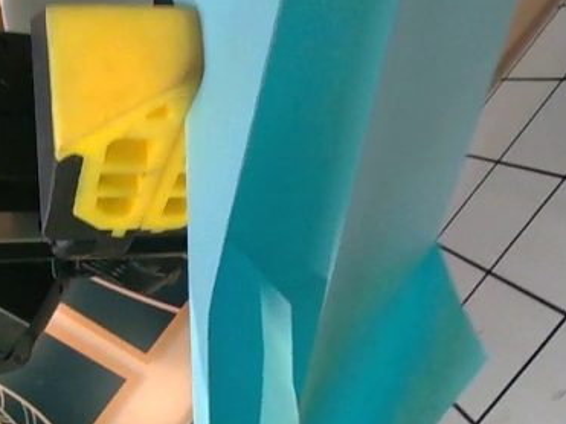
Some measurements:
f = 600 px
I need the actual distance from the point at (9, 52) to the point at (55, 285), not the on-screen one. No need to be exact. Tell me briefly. Between the point at (9, 52) and the point at (55, 285), the distance is 15 cm.
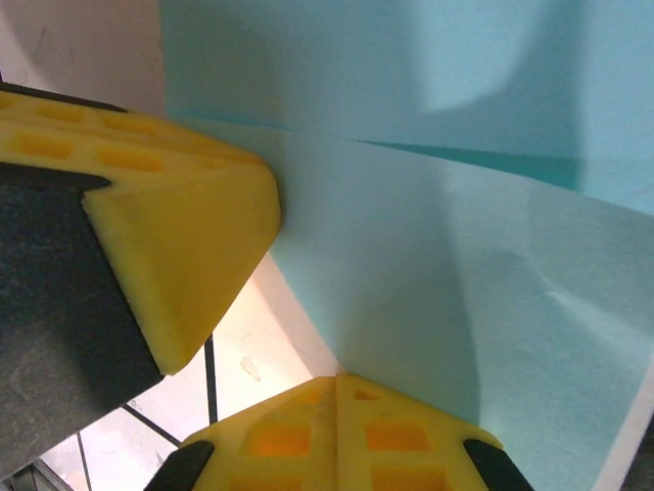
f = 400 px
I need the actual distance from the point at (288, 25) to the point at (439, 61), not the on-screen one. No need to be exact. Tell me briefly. Between the point at (288, 25) and the point at (439, 61), the distance is 3 cm.
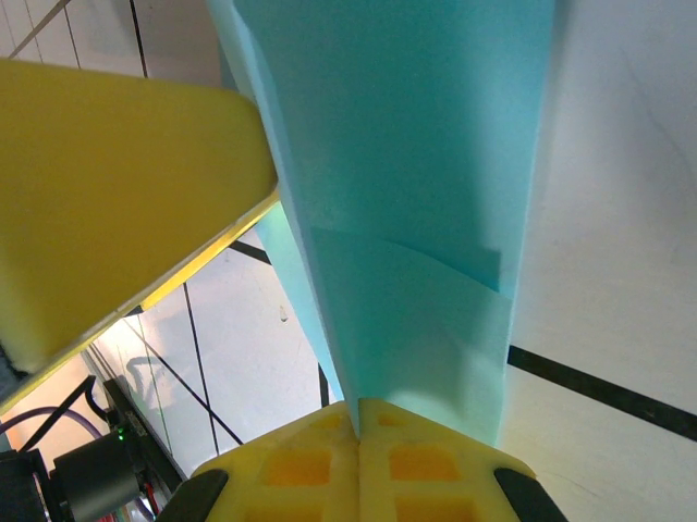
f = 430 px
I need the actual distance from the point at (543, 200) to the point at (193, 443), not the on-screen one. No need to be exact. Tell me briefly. Between the point at (543, 200) and the point at (193, 443), the distance is 26 cm.
